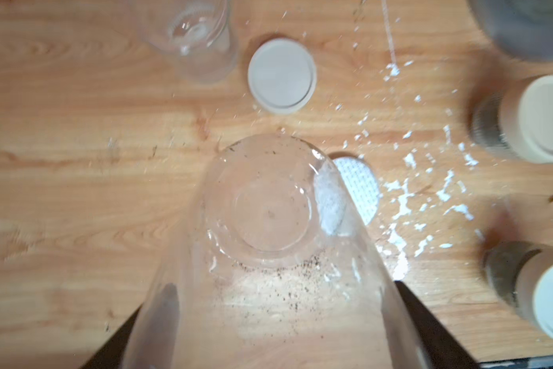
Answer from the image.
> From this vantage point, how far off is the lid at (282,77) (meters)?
0.31
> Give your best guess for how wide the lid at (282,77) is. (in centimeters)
8
